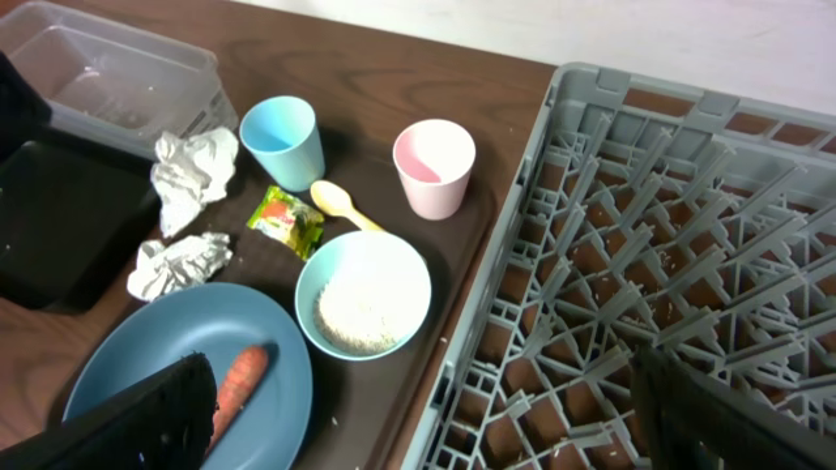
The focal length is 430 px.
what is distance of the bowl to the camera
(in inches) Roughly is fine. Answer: about 16 in
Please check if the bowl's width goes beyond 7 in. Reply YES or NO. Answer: NO
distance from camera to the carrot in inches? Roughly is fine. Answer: about 14 in
